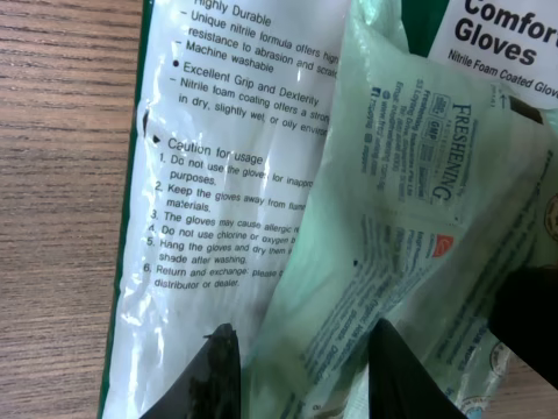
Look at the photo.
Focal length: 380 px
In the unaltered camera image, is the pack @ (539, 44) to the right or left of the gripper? right
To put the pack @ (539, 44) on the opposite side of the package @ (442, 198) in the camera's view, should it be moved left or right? left
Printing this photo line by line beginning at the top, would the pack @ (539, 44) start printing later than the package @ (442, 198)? no
